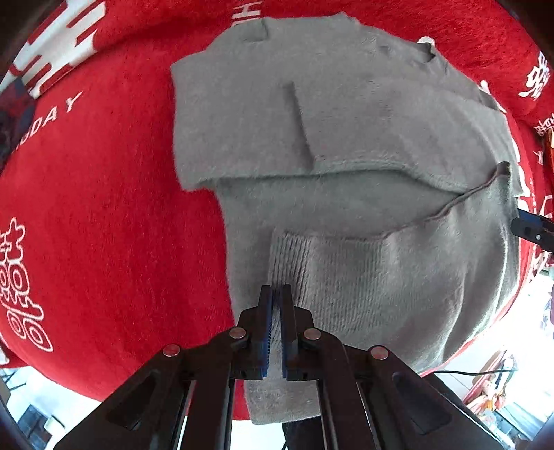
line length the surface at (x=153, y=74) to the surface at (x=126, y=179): 0.12 metres
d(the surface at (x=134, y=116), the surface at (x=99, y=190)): 0.08 metres
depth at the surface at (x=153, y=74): 0.15 metres
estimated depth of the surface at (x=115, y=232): 0.16 metres
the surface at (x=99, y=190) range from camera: 0.15 metres
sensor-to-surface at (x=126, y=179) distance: 0.15 metres
